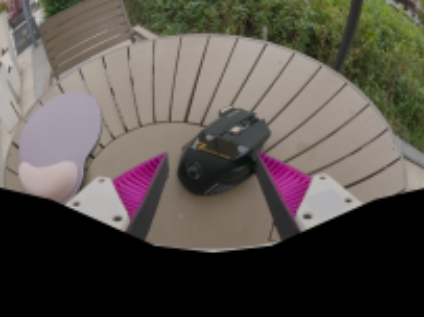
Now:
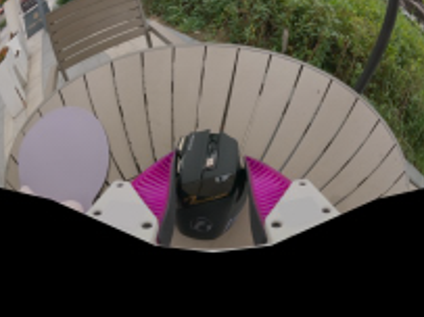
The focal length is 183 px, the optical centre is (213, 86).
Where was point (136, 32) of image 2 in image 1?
[122, 37]
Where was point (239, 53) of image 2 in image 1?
[210, 39]
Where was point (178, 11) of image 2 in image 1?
[161, 18]
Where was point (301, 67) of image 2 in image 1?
[265, 46]
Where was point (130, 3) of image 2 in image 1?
[115, 11]
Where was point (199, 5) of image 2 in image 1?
[181, 11]
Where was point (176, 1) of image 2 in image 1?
[159, 8]
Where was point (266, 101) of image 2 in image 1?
[231, 72]
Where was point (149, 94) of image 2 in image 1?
[134, 76]
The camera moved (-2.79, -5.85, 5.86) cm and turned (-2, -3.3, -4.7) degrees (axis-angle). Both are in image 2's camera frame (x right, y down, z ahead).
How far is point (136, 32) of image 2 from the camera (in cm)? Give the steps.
Match in image 1: (122, 37)
Lens distortion: too large to triangulate
Depth ≈ 80.0 cm
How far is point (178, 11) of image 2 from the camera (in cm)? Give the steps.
Match in image 1: (161, 18)
Lens distortion: too large to triangulate
Depth ≈ 206.6 cm
